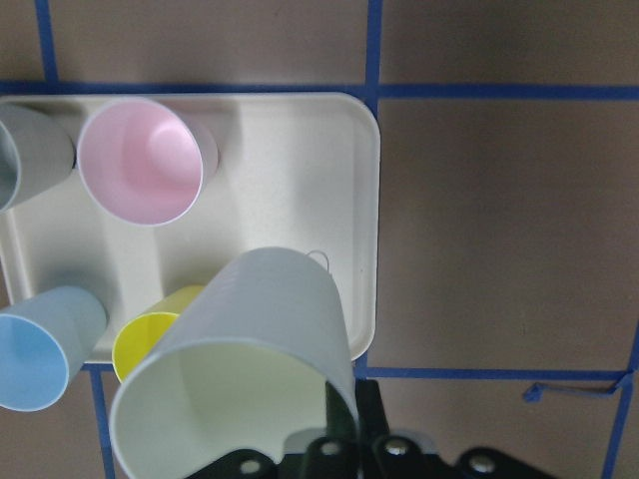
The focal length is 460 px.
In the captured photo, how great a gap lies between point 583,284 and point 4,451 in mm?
550

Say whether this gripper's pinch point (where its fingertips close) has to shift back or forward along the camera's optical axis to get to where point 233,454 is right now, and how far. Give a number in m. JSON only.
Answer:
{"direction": "back", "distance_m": 0.053}

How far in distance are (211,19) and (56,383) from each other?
291 mm

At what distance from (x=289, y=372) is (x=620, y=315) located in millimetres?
330

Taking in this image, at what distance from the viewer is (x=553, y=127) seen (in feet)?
1.150

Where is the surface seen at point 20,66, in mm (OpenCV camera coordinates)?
(-226, -132, 346)

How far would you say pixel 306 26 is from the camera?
33.4 cm

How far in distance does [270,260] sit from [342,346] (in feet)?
0.169

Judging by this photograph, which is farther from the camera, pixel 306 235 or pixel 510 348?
pixel 510 348

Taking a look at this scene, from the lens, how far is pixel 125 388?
143mm

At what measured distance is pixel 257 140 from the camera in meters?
0.356

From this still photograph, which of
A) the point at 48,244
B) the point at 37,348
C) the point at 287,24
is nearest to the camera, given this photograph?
the point at 287,24

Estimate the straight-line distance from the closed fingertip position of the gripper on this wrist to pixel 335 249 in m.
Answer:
0.225

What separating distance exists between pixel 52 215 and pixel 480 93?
0.350 metres

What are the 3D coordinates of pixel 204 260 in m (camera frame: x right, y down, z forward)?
(-0.098, 0.016, 0.385)

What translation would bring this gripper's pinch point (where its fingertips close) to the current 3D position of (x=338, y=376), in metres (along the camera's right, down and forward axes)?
(-0.007, -0.018, -0.025)

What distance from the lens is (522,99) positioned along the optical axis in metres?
0.345

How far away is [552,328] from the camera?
1.301 ft

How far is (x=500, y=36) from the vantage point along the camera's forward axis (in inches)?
13.13

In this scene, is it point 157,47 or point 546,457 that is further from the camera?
point 546,457

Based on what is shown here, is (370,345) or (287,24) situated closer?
(287,24)

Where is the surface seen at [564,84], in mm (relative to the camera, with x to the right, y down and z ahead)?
(179, -116, 342)

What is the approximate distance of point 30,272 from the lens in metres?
0.390

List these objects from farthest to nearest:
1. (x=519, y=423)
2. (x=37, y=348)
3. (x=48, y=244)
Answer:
(x=519, y=423) → (x=48, y=244) → (x=37, y=348)

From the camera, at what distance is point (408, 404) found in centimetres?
42.1

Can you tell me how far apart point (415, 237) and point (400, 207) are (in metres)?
0.028

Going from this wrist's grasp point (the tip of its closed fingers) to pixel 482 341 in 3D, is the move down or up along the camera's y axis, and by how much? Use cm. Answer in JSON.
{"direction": "down", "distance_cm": 3.0}
